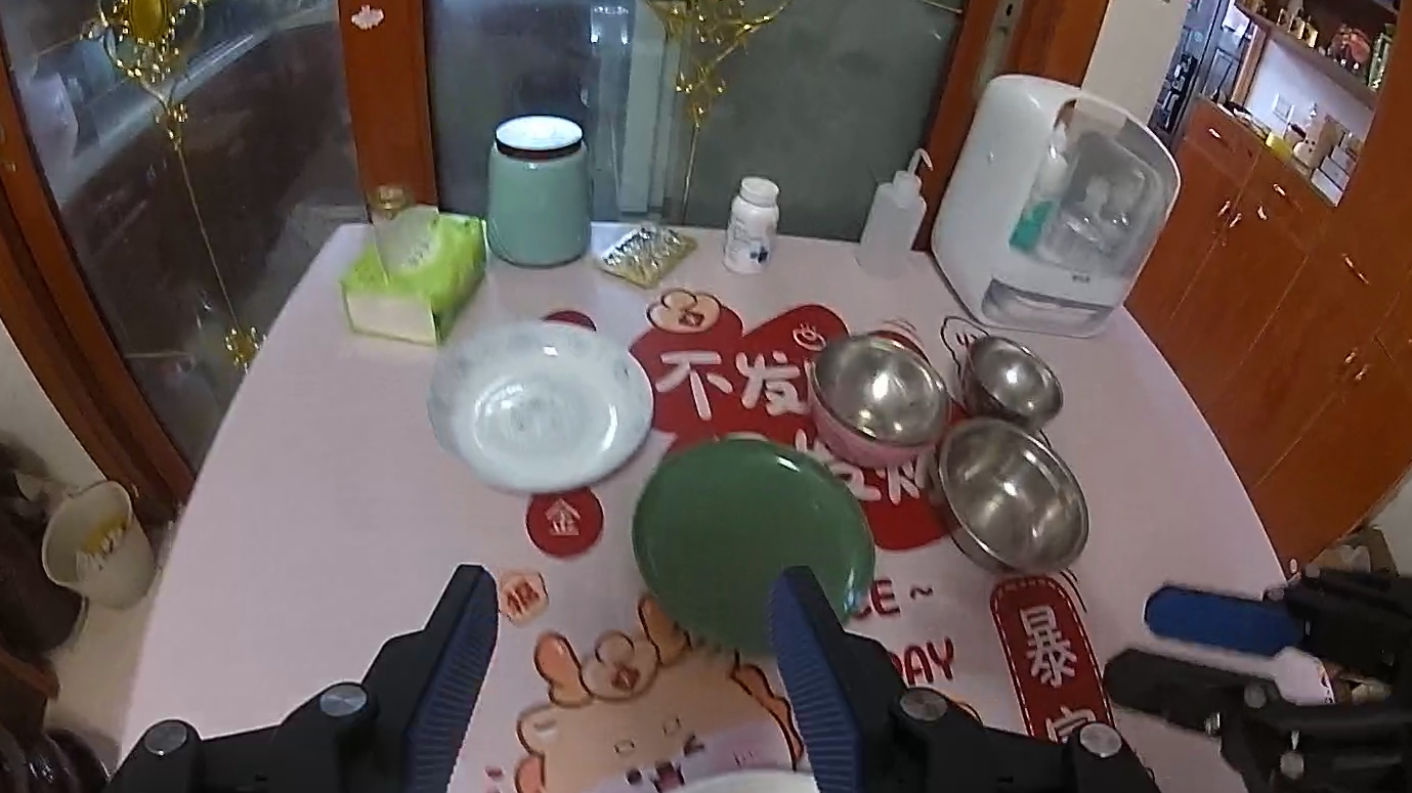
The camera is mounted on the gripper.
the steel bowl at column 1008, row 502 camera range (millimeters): 478
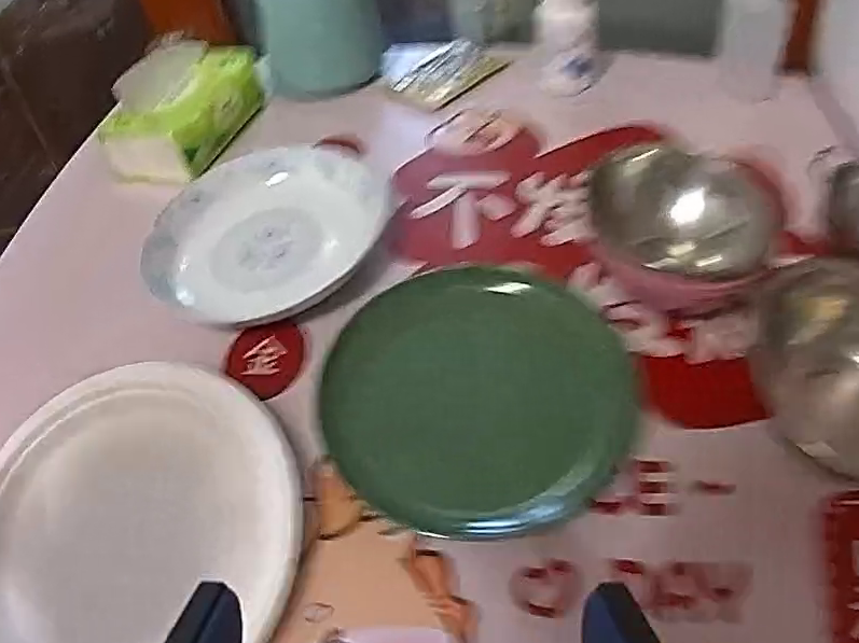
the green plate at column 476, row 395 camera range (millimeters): 365
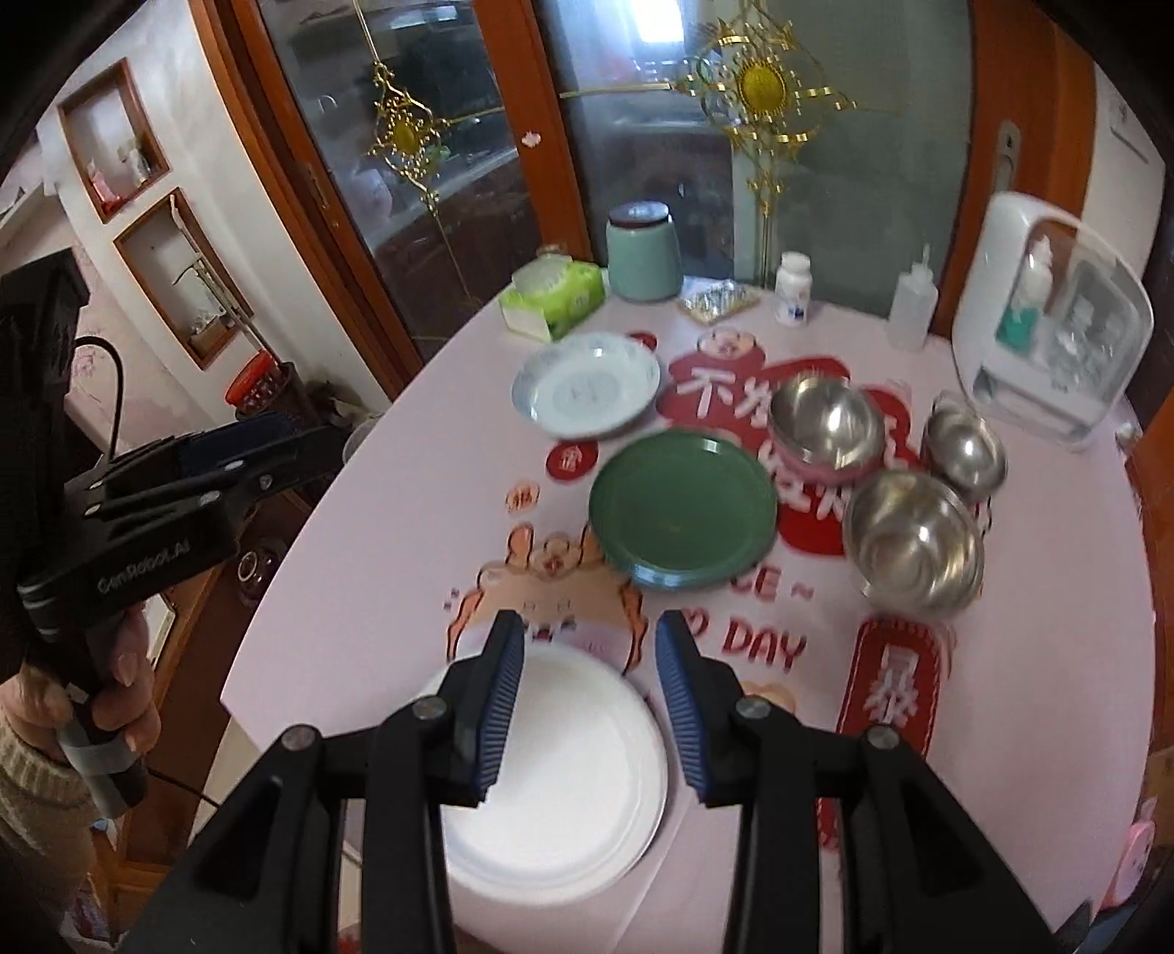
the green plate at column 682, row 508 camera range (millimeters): 423
